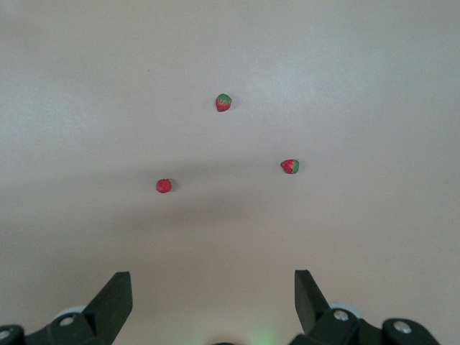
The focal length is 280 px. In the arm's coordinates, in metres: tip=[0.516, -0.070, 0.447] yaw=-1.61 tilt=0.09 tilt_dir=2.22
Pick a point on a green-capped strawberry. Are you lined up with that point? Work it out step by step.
Green-capped strawberry: pixel (223, 100)
Going straight down, the gripper lands at: (239, 164)
Error right in the image ≈ -0.031 m
Error up in the image ≈ 0.134 m
Image right, in the arm's axes = (cos(yaw), sin(yaw)) = (cos(-1.61), sin(-1.61)) = (-0.039, -0.999)
Image up, in the arm's axes = (-sin(yaw), cos(yaw)) = (0.999, -0.039)
Move = error right · image right + error up · image up = -0.031 · (-0.039, -0.999) + 0.134 · (0.999, -0.039) = (0.135, 0.026) m
New position = tip + move = (0.516, -0.070) + (0.135, 0.026) = (0.651, -0.044) m
Distance to move = √(0.135² + 0.026²) = 0.137 m
Lined up (within 0.02 m)? 0.137 ≥ 0.02, so no
